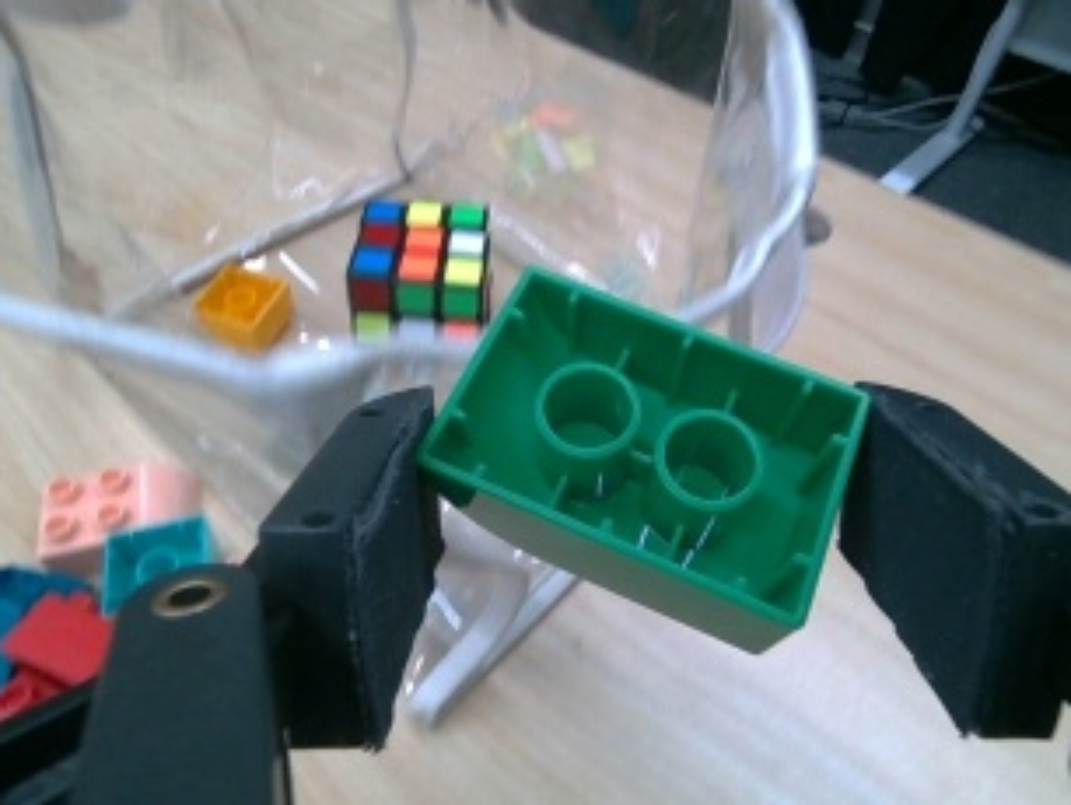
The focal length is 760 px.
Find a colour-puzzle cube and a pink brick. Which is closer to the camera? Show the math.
Colour-puzzle cube: at (418, 274), depth ≈ 30.7 cm
Pink brick: at (141, 495), depth ≈ 27.1 cm
Compare the depths: 27.1 < 30.7
Closer: pink brick
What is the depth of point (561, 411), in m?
0.092
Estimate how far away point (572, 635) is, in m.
0.272
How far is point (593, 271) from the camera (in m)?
0.408
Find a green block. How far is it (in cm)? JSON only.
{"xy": [589, 379], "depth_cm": 8.9}
